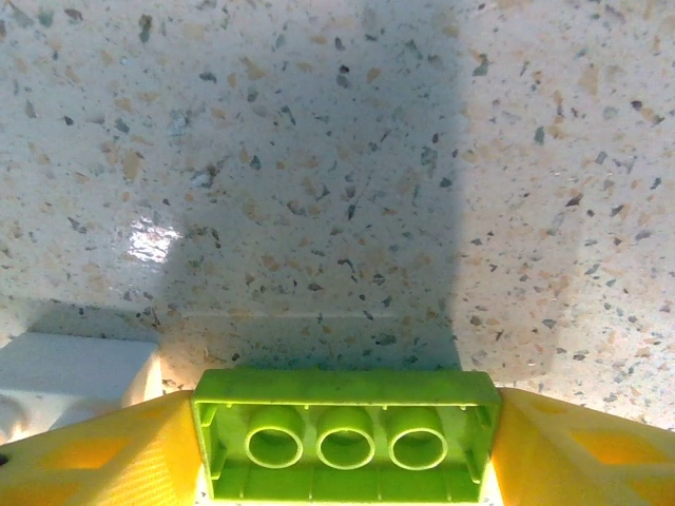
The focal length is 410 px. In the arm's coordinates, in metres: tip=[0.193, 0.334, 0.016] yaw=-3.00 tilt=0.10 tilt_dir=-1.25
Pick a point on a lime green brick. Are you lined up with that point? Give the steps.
Lime green brick: pixel (346, 396)
Going straight down, the gripper lands at: (345, 410)
Offset right in the image ≈ 0.000 m
Offset up in the image ≈ 0.007 m
Image right, in the arm's axes = (cos(yaw), sin(yaw)) = (cos(-3.00), sin(-3.00)) = (-0.990, -0.141)
Image up, in the arm's axes = (-sin(yaw), cos(yaw)) = (0.141, -0.990)
Move = offset right · image right + offset up · image up = 0.000 · (-0.990, -0.141) + 0.007 · (0.141, -0.990) = (0.001, -0.007) m
Goal = tip + move = (0.193, 0.334) + (0.001, -0.007) = (0.194, 0.327) m
Distance to move = √(0.001² + (-0.007)²) = 0.007 m
Lined up (within 0.02 m)? 0.007 < 0.02, so yes
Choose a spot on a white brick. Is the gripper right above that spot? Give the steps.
White brick: pixel (74, 368)
Going straight down, the gripper lands at: (345, 410)
Offset right in the image ≈ -0.059 m
Offset up in the image ≈ 0.011 m
Image right, in the arm's axes = (cos(yaw), sin(yaw)) = (cos(-3.00), sin(-3.00)) = (-0.990, -0.141)
Image up, in the arm's axes = (-sin(yaw), cos(yaw)) = (0.141, -0.990)
Move = offset right · image right + offset up · image up = -0.059 · (-0.990, -0.141) + 0.011 · (0.141, -0.990) = (0.060, -0.003) m
Goal = tip + move = (0.193, 0.334) + (0.060, -0.003) = (0.253, 0.331) m
Distance to move = √(0.060² + (-0.003)²) = 0.060 m
Lined up (within 0.02 m)? 0.060 ≥ 0.02, so no
